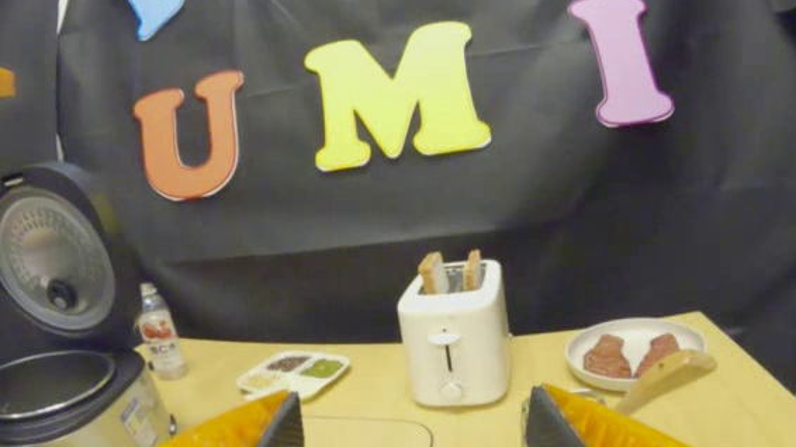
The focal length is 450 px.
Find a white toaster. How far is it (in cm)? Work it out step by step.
Location: (452, 325)
Edge pixels: (403, 342), (507, 329)
Size in the image = sqrt((507 - 403)^2 + (342 - 329)^2) = 105 px
True size ≈ 12.6 cm
Depth = focal length * true size / size in the image = 450 * 12.6 / 105 = 54.0 cm
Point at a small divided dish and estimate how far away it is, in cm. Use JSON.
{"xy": [296, 370], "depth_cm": 66.8}
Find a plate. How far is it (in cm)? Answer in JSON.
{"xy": [639, 328], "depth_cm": 61.3}
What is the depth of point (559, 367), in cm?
58.4
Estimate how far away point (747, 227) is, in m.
0.765
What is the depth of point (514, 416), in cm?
47.6
